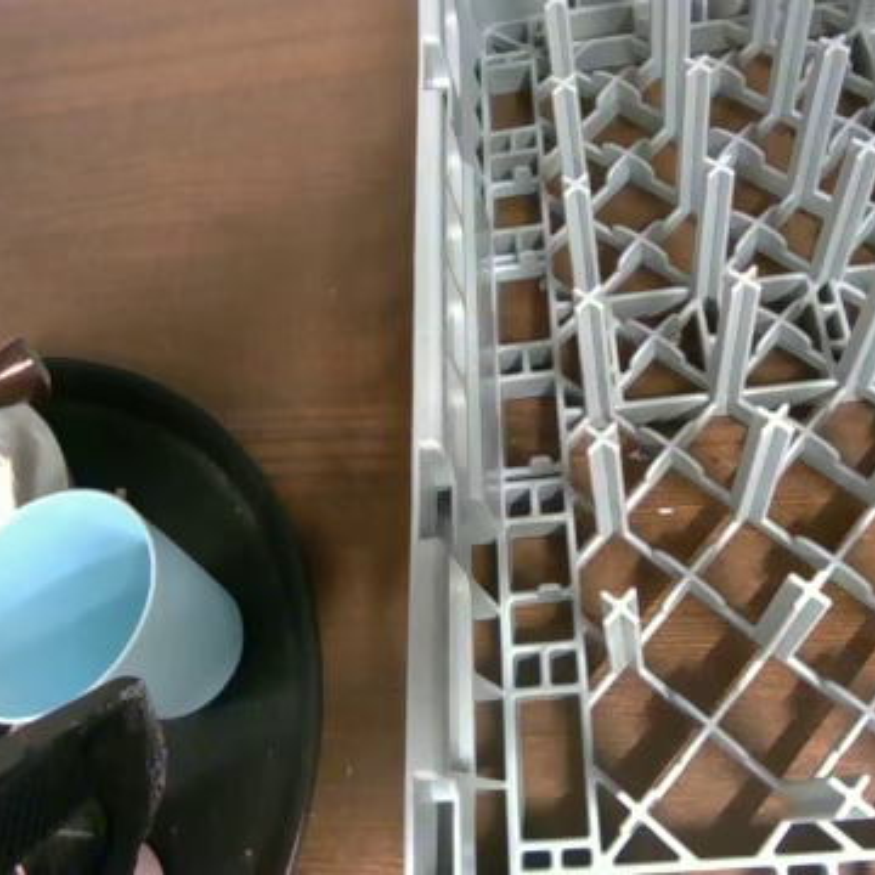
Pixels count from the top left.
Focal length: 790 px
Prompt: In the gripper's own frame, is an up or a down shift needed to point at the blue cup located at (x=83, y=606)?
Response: down

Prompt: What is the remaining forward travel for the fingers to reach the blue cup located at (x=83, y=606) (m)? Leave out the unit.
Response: 0.176

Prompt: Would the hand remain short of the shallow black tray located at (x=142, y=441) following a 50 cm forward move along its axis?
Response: Nope.

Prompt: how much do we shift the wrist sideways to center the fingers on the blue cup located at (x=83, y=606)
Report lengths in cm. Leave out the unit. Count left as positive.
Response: 17.4

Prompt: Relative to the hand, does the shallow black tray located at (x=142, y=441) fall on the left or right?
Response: left

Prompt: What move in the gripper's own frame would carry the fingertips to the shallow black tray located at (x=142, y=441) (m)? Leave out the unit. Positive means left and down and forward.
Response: (0.189, 0.090, 0.273)

